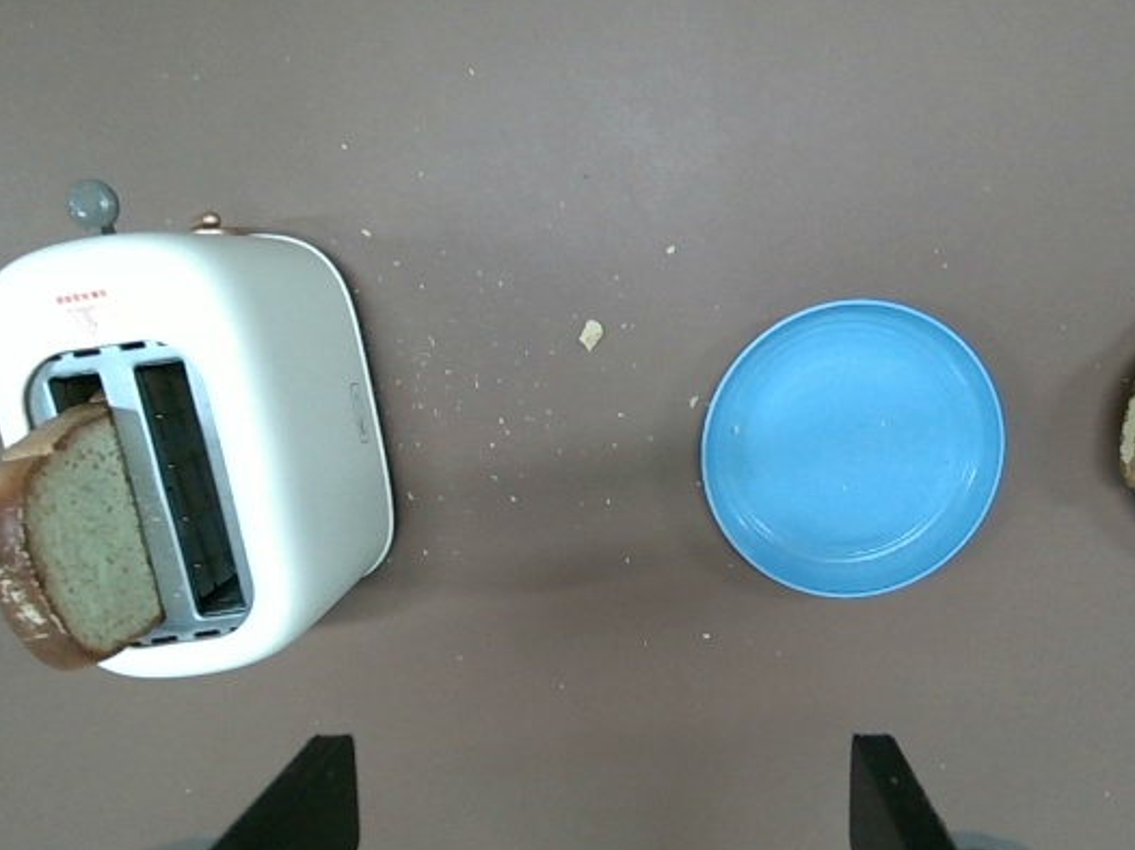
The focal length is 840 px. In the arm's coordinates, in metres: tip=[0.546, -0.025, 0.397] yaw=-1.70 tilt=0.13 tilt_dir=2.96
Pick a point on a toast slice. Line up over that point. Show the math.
Toast slice: pixel (55, 513)
Where the gripper would land: (647, 397)
Offset right in the picture ≈ -0.249 m
Offset up in the picture ≈ -0.008 m
Picture right, in the arm's axes = (cos(yaw), sin(yaw)) = (cos(-1.70), sin(-1.70)) = (-0.129, -0.992)
Picture up, in the arm's axes = (-sin(yaw), cos(yaw)) = (0.992, -0.129)
Move = offset right × picture right + offset up × picture up = -0.249 × (-0.129, -0.992) + (-0.008) × (0.992, -0.129) = (0.024, 0.248) m
Target = tip + move = (0.546, -0.025) + (0.024, 0.248) = (0.570, 0.223) m
Length of the move = √(0.024² + 0.248²) = 0.249 m
Lined up before the move (within 0.02 m)? 0.249 ≥ 0.02, so no
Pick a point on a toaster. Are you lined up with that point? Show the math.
Toaster: pixel (217, 340)
Where the gripper would land: (647, 397)
Offset right in the picture ≈ -0.199 m
Offset up in the picture ≈ 0.059 m
Picture right, in the arm's axes = (cos(yaw), sin(yaw)) = (cos(-1.70), sin(-1.70)) = (-0.129, -0.992)
Picture up, in the arm's axes = (-sin(yaw), cos(yaw)) = (0.992, -0.129)
Move = offset right × picture right + offset up × picture up = -0.199 × (-0.129, -0.992) + 0.059 × (0.992, -0.129) = (0.084, 0.190) m
Target = tip + move = (0.546, -0.025) + (0.084, 0.190) = (0.630, 0.165) m
Length of the move = √(0.084² + 0.190²) = 0.208 m
Lined up (within 0.02 m)? 0.208 ≥ 0.02, so no
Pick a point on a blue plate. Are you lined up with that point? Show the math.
Blue plate: pixel (852, 442)
Where the gripper would land: (647, 397)
Offset right in the picture ≈ 0.137 m
Offset up in the picture ≈ -0.033 m
Picture right, in the arm's axes = (cos(yaw), sin(yaw)) = (cos(-1.70), sin(-1.70)) = (-0.129, -0.992)
Picture up, in the arm's axes = (-sin(yaw), cos(yaw)) = (0.992, -0.129)
Move = offset right × picture right + offset up × picture up = 0.137 × (-0.129, -0.992) + (-0.033) × (0.992, -0.129) = (-0.050, -0.132) m
Target = tip + move = (0.546, -0.025) + (-0.050, -0.132) = (0.496, -0.157) m
Length of the move = √((-0.050)² + (-0.132)²) = 0.141 m
Lined up (within 0.02 m)? 0.141 ≥ 0.02, so no
